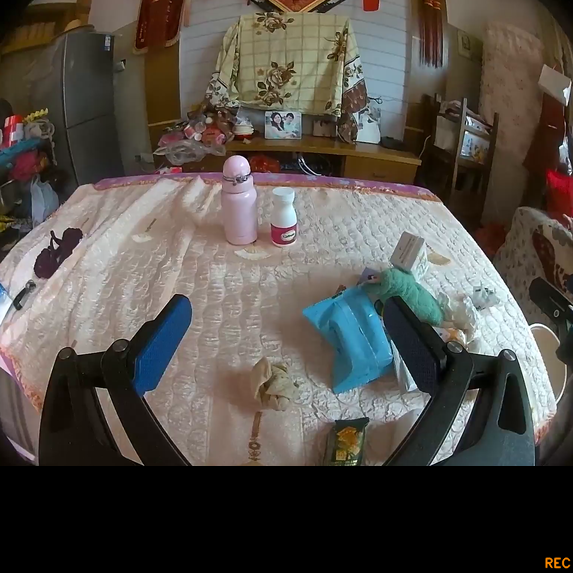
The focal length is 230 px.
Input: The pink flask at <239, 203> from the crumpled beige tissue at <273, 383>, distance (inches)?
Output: 11.2
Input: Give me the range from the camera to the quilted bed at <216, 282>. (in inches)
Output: 13.8
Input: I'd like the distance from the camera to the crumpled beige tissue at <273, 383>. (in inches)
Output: 7.5
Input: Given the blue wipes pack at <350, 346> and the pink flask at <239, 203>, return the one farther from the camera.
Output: pink flask
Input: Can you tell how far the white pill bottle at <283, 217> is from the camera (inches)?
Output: 15.8
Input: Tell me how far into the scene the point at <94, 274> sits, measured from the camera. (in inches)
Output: 12.4
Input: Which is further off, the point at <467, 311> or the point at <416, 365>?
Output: point at <467, 311>
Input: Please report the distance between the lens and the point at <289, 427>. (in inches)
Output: 6.9
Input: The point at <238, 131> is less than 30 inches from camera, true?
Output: nope
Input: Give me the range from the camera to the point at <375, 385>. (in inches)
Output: 8.4
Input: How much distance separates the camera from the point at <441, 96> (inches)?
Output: 48.7
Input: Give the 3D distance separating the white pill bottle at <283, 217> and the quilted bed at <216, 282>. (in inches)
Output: 6.3
